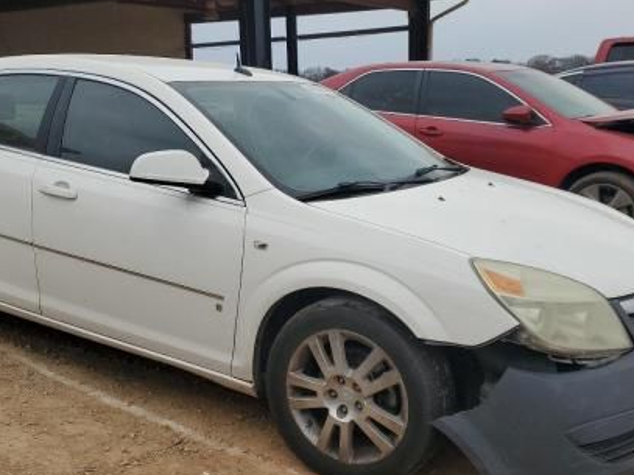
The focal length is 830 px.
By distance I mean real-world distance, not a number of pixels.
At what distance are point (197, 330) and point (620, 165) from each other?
438cm

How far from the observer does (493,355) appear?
2.82 m

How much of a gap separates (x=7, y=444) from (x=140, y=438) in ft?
1.76

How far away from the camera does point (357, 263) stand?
2974 mm

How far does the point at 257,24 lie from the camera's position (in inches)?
492

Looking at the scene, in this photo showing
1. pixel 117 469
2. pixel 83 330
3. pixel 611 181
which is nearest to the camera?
pixel 117 469

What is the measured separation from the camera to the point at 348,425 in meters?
3.02

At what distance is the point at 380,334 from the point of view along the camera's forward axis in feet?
9.45

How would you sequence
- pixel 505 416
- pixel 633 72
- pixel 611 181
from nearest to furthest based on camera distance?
pixel 505 416 < pixel 611 181 < pixel 633 72

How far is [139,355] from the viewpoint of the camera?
3928mm

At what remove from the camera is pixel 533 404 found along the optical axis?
8.77 feet

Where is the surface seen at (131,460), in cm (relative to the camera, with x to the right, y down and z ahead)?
(-73, 88, 325)

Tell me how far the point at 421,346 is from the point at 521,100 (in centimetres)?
462

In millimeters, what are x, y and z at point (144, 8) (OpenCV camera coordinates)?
(-4149, -5490, 19891)

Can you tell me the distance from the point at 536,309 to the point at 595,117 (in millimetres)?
4685

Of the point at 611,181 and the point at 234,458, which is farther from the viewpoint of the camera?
the point at 611,181

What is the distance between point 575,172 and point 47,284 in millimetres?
4493

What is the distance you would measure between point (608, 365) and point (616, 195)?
4146mm

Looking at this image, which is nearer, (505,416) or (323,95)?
(505,416)

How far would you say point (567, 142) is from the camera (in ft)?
22.0

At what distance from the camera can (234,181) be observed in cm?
332

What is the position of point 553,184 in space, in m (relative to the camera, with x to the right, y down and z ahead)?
(1.92, -0.43, 6.78)

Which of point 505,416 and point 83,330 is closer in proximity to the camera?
point 505,416
